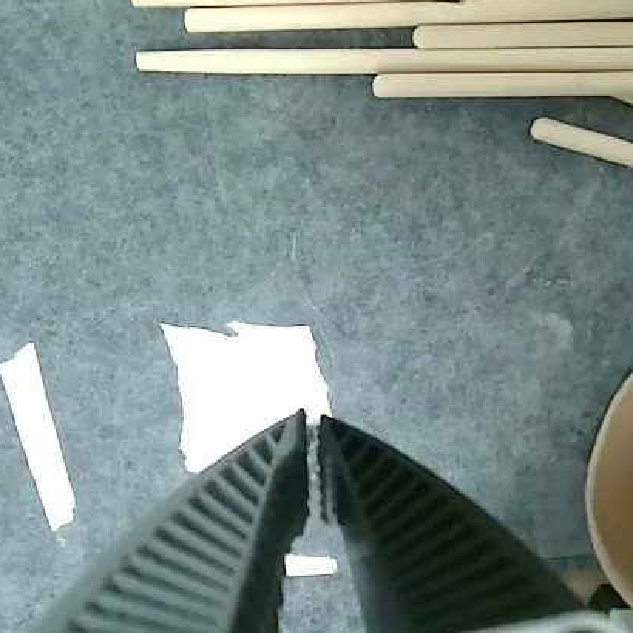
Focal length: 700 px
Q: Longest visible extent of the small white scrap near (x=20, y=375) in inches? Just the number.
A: 2.3
